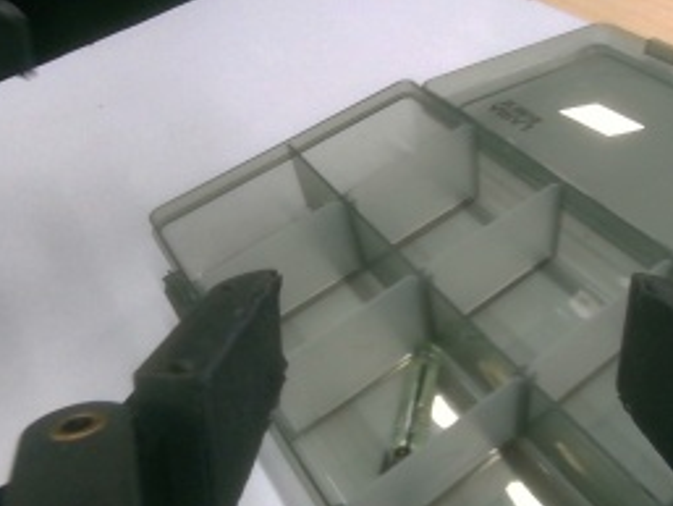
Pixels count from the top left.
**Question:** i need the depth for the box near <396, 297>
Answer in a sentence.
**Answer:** The box near <396, 297> sits about 0.185 m away.

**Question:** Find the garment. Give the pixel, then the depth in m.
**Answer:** I don't see any garment in this image.

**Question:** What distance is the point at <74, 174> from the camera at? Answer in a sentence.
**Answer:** It's roughly 0.335 m from the lens.

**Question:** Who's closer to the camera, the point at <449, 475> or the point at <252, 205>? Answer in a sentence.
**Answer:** That's the point at <449, 475>.

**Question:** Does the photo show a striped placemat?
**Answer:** no

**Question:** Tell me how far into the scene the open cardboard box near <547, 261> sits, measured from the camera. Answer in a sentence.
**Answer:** No open cardboard box in view, so I can't say.

